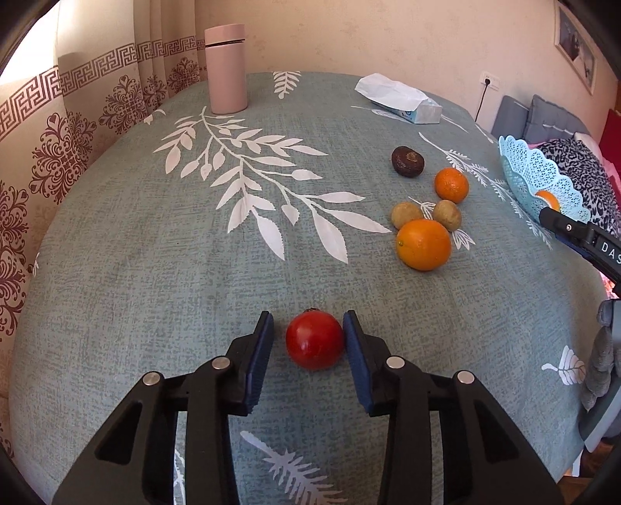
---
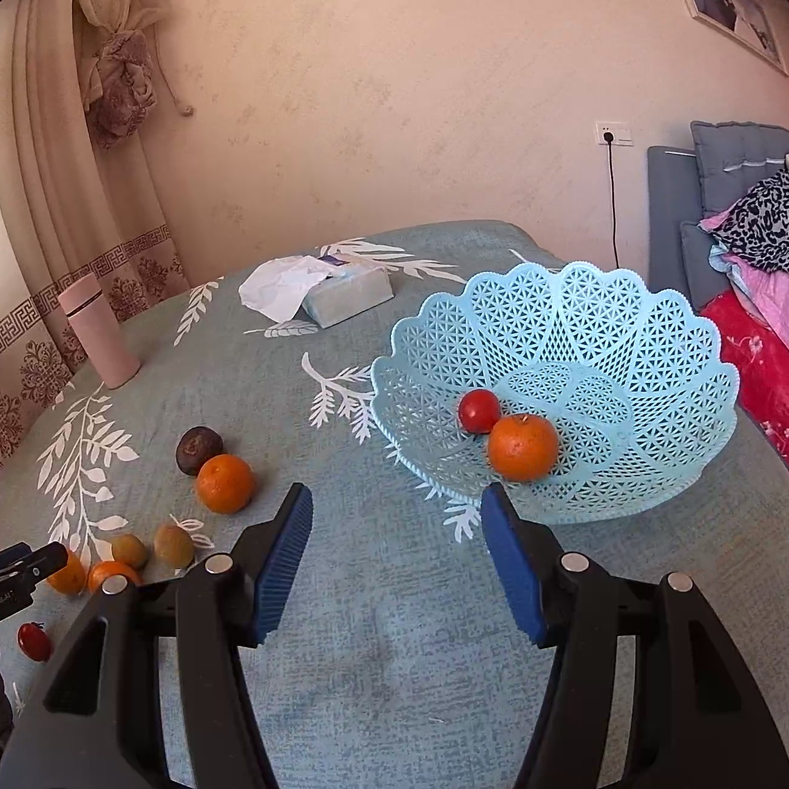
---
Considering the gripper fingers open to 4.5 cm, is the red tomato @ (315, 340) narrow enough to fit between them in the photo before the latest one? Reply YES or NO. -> YES
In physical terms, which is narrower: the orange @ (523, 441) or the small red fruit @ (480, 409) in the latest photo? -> the small red fruit
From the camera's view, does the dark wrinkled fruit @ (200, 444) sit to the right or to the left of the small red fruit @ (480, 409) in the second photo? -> left
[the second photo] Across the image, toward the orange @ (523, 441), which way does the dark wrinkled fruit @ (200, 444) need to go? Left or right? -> right
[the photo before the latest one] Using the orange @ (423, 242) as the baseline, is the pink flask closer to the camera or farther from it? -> farther
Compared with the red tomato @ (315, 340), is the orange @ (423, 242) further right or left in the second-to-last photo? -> right
